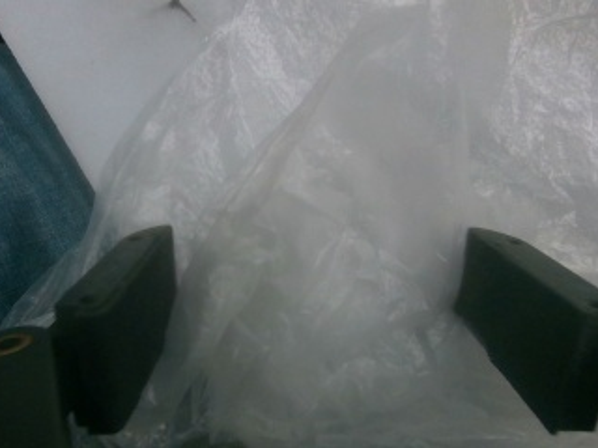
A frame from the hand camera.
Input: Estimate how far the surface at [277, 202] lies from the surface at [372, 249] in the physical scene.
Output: 25 mm.
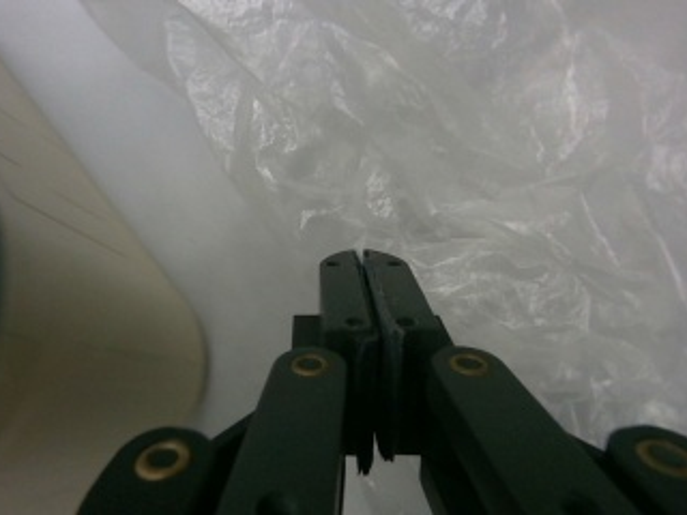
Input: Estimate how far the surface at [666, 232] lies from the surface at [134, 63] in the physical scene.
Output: 178 mm.
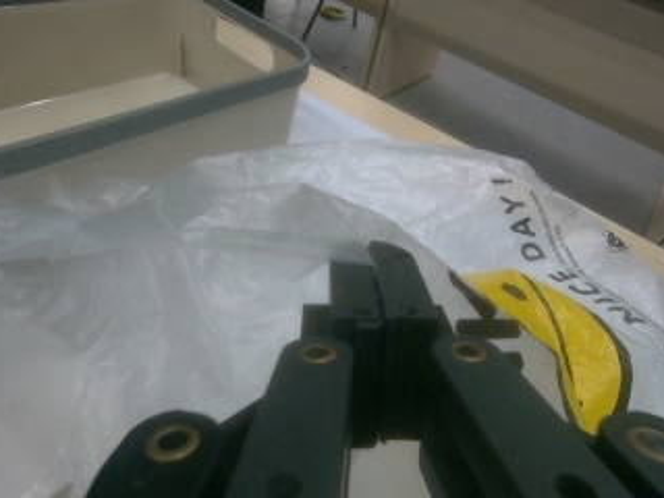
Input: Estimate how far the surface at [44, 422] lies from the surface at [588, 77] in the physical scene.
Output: 1589 mm.
